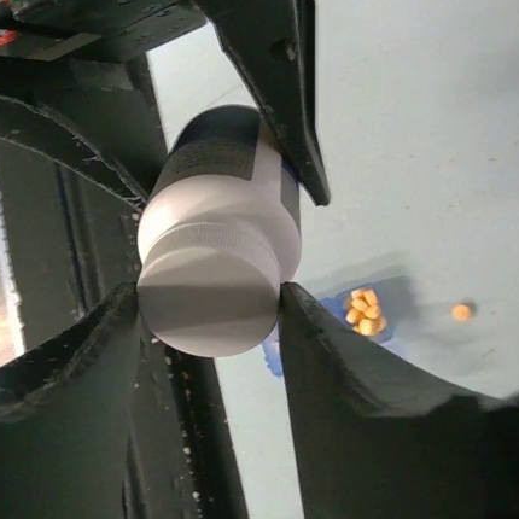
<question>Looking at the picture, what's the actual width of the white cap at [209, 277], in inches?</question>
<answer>Somewhere near 1.5 in.</answer>
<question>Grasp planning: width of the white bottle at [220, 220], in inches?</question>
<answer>1.9 in, roughly.</answer>
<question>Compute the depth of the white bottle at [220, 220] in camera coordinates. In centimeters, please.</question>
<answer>It's about 14.3 cm away.</answer>
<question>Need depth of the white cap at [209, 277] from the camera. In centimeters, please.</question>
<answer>Its depth is about 13.4 cm.</answer>
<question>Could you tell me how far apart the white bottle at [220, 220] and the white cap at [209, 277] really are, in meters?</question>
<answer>About 0.018 m apart.</answer>
